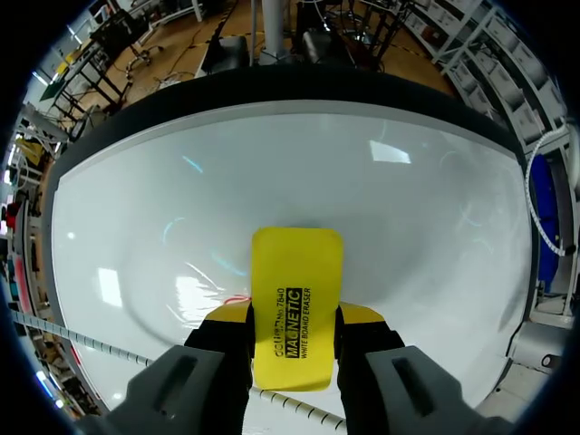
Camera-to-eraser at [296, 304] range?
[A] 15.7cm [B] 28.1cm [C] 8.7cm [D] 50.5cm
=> C
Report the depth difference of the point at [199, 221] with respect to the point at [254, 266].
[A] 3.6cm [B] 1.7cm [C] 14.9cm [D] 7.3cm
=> A
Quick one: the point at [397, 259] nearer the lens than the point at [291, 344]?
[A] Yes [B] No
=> B
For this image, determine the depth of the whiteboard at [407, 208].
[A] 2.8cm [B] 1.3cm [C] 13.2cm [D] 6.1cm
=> C
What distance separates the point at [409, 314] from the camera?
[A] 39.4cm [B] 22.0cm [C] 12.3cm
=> C
